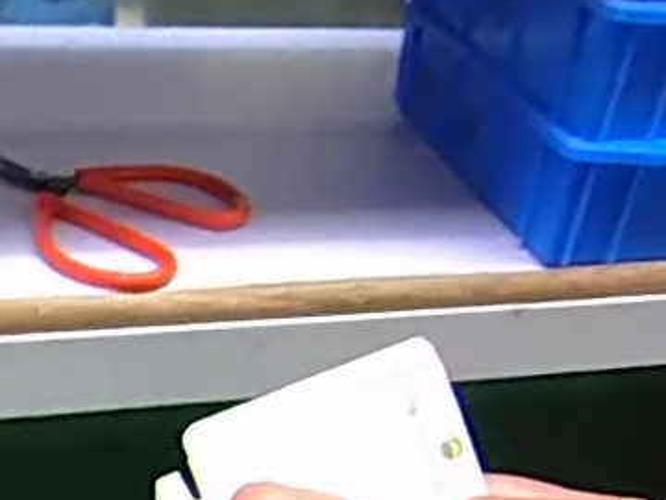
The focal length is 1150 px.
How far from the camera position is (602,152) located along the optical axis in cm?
46.7

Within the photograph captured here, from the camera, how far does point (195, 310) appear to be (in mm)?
454

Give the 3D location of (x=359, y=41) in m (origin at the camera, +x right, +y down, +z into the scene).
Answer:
(0.016, -0.130, 0.717)

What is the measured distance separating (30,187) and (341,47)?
0.269 m

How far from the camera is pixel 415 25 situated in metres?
0.614

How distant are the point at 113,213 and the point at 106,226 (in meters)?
0.010

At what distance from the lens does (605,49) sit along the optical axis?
0.473 meters

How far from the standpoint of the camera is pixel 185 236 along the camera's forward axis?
481 millimetres

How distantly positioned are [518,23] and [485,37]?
35 millimetres

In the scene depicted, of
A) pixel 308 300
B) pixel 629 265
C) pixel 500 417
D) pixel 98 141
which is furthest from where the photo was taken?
pixel 500 417

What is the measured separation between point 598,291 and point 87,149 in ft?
0.881

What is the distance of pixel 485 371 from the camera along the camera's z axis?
0.520 meters

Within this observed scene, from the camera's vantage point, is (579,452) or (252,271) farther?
(579,452)

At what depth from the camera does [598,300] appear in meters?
0.519

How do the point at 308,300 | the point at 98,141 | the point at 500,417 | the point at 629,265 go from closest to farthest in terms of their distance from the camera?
the point at 308,300, the point at 629,265, the point at 98,141, the point at 500,417

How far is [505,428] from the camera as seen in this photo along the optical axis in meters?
0.727

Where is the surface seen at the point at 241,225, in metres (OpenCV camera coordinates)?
(-0.041, -0.011, 0.506)

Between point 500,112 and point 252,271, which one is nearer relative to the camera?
point 252,271

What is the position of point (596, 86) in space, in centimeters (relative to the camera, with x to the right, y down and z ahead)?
(11.4, -7.1, 50.4)

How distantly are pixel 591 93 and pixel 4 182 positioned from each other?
0.263 meters

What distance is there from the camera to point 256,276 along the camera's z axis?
48.1 centimetres

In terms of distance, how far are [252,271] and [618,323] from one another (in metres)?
0.172
